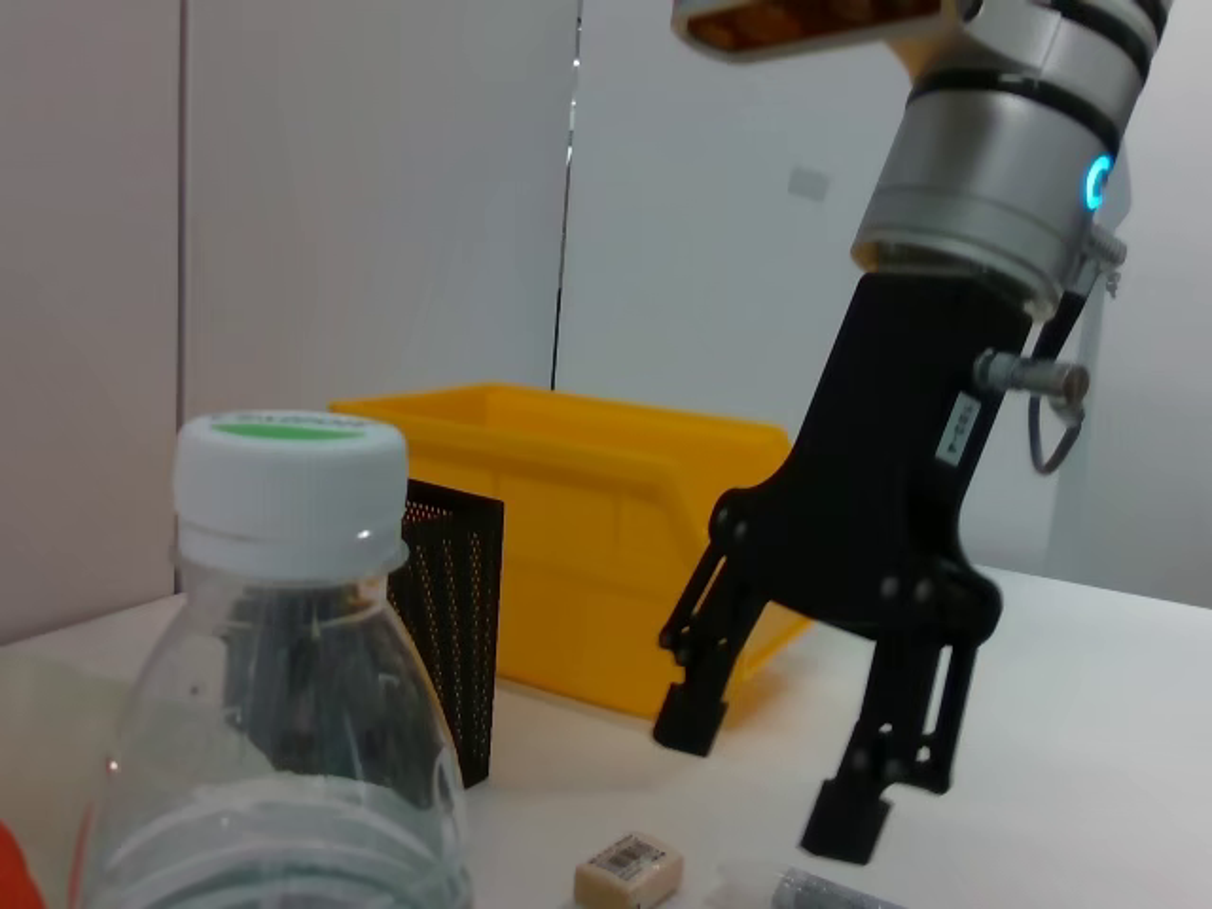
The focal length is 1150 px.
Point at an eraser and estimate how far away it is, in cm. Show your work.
Location: (627, 872)
Edges: (576, 871), (682, 871)
Size in the image = 682 - 576 = 106 px
Physical size ~ 3.6 cm
Depth = focal length * physical size / size in the image = 1150 * 3.6 / 106 = 39.1 cm
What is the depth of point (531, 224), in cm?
89.7
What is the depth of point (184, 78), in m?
0.587
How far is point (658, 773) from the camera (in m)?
0.466
